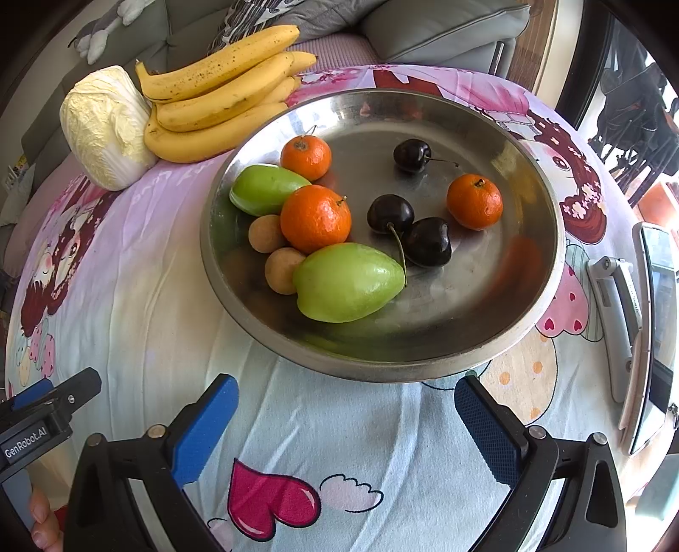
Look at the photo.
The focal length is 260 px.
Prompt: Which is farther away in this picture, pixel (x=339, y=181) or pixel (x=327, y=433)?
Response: Pixel (x=339, y=181)

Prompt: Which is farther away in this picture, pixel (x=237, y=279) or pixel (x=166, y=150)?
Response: Pixel (x=166, y=150)

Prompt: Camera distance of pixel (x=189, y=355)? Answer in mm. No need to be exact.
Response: 135 millimetres

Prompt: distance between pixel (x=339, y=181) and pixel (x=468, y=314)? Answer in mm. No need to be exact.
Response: 125 millimetres

